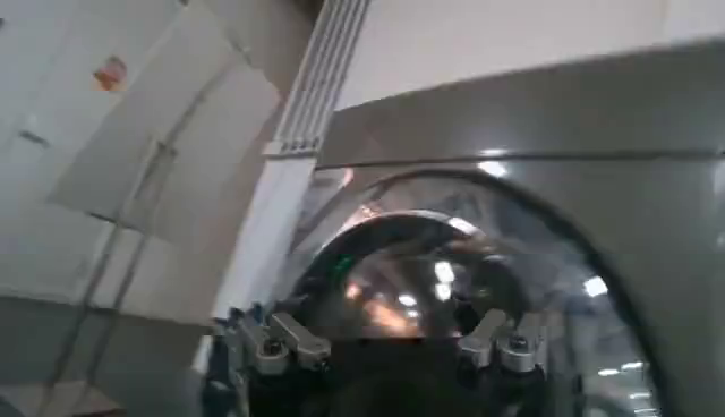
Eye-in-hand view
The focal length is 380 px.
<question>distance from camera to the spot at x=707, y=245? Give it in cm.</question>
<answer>It's 32.0 cm away.</answer>
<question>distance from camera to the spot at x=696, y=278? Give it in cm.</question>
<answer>It's 31.5 cm away.</answer>
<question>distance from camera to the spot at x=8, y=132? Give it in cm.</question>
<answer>It's 214.6 cm away.</answer>
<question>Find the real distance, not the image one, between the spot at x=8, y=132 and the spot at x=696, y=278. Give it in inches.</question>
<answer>119.1 in or so.</answer>
